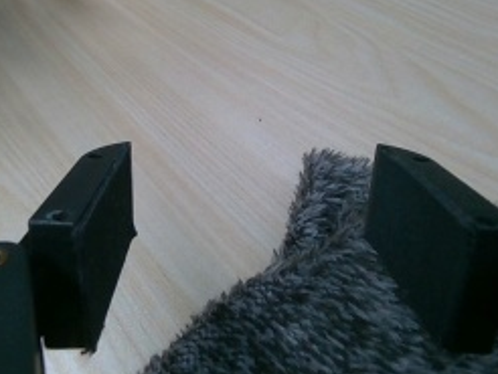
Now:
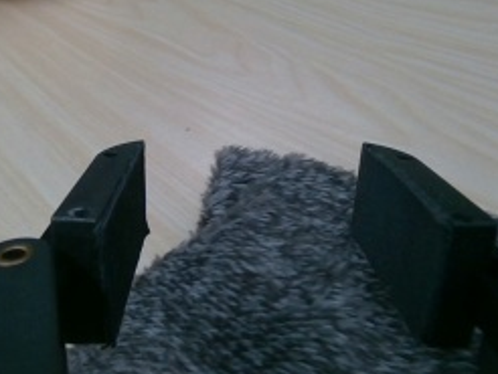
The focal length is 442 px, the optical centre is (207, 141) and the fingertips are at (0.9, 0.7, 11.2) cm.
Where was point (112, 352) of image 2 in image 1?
out of view
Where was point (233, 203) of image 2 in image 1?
[329, 222]
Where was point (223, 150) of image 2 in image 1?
[313, 154]
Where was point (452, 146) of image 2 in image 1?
out of view
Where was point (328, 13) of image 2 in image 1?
out of view
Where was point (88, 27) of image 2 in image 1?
out of view
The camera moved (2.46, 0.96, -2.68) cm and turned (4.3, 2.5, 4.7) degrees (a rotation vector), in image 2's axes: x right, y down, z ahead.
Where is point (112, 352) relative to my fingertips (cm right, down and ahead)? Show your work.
Same point in image 1: out of view, so can't triangulate
Estimated depth ≈ 12.7 cm
Right of the camera = (x - centre x) · depth / focal length = (112 - 207) · 12.7 / 442 = -2.7 cm
Down from the camera = (y - centre y) · depth / focal length = (352 - 141) · 12.7 / 442 = 6.1 cm
From the fingertips = (right, down, depth) - fingertips = (-2.7, 6.1, 12.7) - (0.9, 0.7, 11.2) = (-3.6, 5.4, 1.5) cm
Would closing now pinch that exact spot? no
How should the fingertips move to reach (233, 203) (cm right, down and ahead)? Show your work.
Same point in image 1: (329, 222)
Lens distortion: small
With the camera's turn undone = (329, 222) rotated by (-4.3, -2.5, -4.7) degrees = (318, 246)
Shift in x = 318 - 233 = 85 px
Pixels from centre = 318 - 207 = 111 px
Depth = (focal length · move right - pixels from centre · move ahead) / shift = (442 · 2.46 - 111 · (-2.68)) / 85 = (1087.32 - (-297.48)) / 85 = 1384.8 / 85 = 16.3 cm
Right of the camera = (x - centre x) · depth / focal length = (233 - 207) · 16.3 / 442 = 1.0 cm
Down from the camera = (y - centre y) · depth / focal length = (203 - 141) · 16.3 / 442 = 2.3 cm
From the fingertips = (right, down, depth) - fingertips = (1.0, 2.3, 16.3) - (0.9, 0.7, 11.2) = (0.1, 1.6, 5.1) cm
Would closing now pinch that exact spot? no
